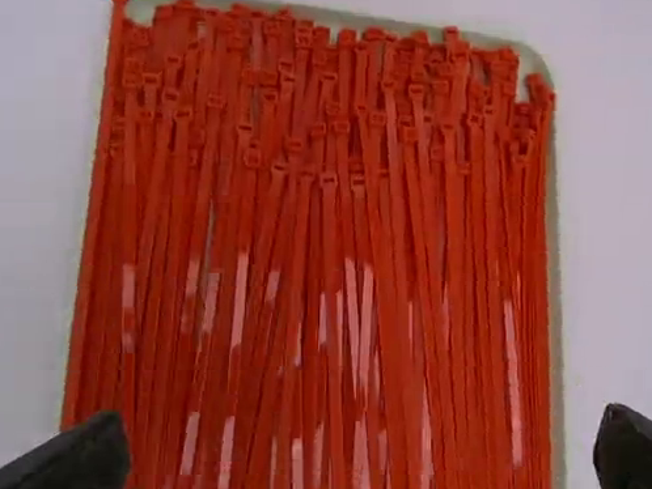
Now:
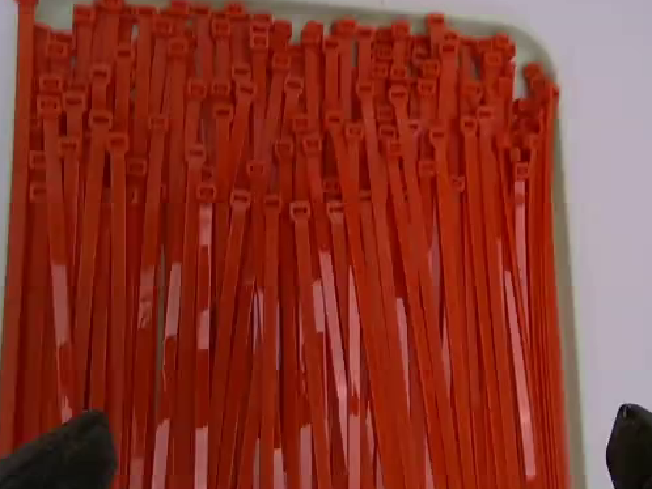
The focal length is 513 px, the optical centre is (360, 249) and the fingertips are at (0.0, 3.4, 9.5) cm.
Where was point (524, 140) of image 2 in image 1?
[523, 136]
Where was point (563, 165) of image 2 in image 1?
[556, 160]
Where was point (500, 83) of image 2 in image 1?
[504, 86]
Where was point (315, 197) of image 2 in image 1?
[342, 171]
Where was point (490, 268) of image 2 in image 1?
[488, 243]
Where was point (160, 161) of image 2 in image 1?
[215, 133]
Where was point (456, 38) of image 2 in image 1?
[467, 48]
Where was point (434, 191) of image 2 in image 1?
[442, 174]
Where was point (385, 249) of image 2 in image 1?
[398, 219]
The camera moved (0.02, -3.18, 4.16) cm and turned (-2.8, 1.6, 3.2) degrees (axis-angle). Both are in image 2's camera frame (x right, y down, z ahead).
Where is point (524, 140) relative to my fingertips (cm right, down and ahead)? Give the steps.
Match in image 1: (523, 136)
Lens distortion: small
Corrected for the turn = (523, 136) rotated by (2.8, -1.6, -3.2) degrees = (502, 102)
Parallax in y = 102 - 140 = -38 px
Pixels from centre = 102 - 249 = -147 px
Depth = (focal length × move down - pixels from centre × move ahead) / parallax = (513 × (-3.18) - (-147) × 4.16) / (-38) = (-1631.34 - (-611.52)) / (-38) = -1019.82 / (-38) = 26.8 cm
Right of the camera = (x - centre x) × depth / focal length = (524 - 360) × 26.8 / 513 = 8.6 cm
Down from the camera = (y - centre y) × depth / focal length = (140 - 249) × 26.8 / 513 = -5.7 cm
Offset = (right, down, depth) - fingertips = (8.6, -5.7, 26.8) - (0.0, 3.4, 9.5) = (8.6, -9.1, 17.3) cm
Between the fingers? no
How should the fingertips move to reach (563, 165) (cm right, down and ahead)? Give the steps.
Match in image 1: (556, 160)
Lens distortion: small
Corrected for the turn = (556, 160) rotated by (2.8, -1.6, -3.2) degrees = (536, 125)
Parallax in y = 125 - 165 = -40 px
Pixels from centre = 125 - 249 = -124 px
Depth = (focal length × move down - pixels from centre × move ahead) / parallax = (513 × (-3.18) - (-124) × 4.16) / (-40) = (-1631.34 - (-515.84)) / (-40) = -1115.5 / (-40) = 27.9 cm
Right of the camera = (x - centre x) × depth / focal length = (563 - 360) × 27.9 / 513 = 11.0 cm
Down from the camera = (y - centre y) × depth / focal length = (165 - 249) × 27.9 / 513 = -4.6 cm
Offset = (right, down, depth) - fingertips = (11.0, -4.6, 27.9) - (0.0, 3.4, 9.5) = (11.0, -8.0, 18.4) cm
Between the fingers? no
